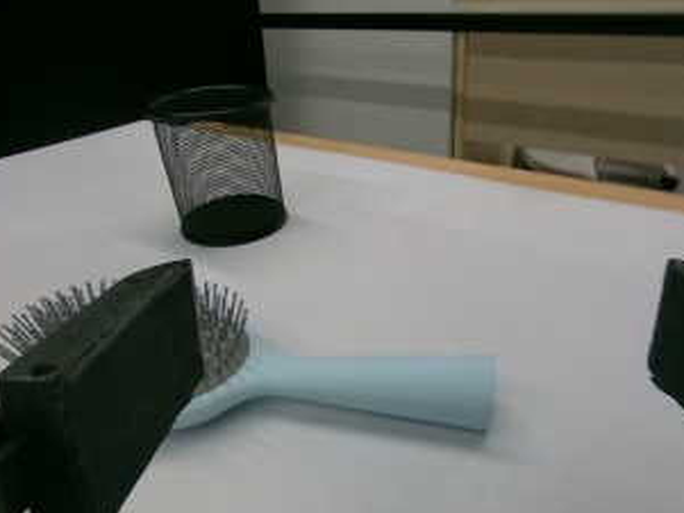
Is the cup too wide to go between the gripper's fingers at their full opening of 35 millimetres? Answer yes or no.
Yes
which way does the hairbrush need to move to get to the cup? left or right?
Left
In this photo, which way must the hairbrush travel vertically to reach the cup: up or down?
Up
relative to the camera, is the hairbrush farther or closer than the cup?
Closer
